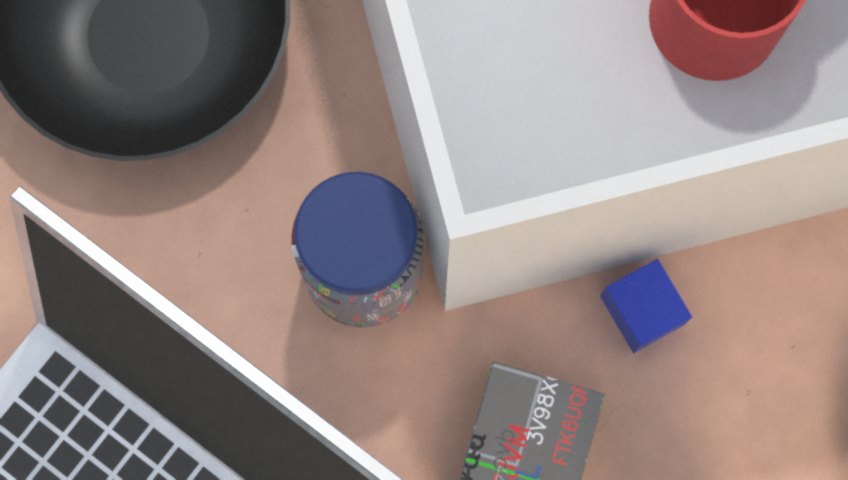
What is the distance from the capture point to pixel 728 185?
32.73 inches

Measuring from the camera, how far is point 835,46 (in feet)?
3.366

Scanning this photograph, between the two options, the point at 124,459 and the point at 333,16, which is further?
the point at 333,16

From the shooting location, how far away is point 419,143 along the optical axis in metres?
0.825

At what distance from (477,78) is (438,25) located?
1.68 inches

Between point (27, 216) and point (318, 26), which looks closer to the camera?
point (27, 216)

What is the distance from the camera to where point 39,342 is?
3.216ft

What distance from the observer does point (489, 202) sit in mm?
1006

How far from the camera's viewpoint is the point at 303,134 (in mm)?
1018

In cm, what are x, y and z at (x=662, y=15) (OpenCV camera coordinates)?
(14.4, -13.6, 98.6)

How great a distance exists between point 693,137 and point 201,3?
1.053ft

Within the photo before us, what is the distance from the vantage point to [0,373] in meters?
0.977

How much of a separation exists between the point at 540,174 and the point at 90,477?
328 mm

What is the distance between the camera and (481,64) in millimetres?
1024

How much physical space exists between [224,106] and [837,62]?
384 millimetres

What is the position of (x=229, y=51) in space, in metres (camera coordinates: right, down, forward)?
(-0.122, -0.118, 1.022)

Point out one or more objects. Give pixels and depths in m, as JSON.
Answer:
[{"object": "block", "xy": [645, 305], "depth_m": 0.962}]
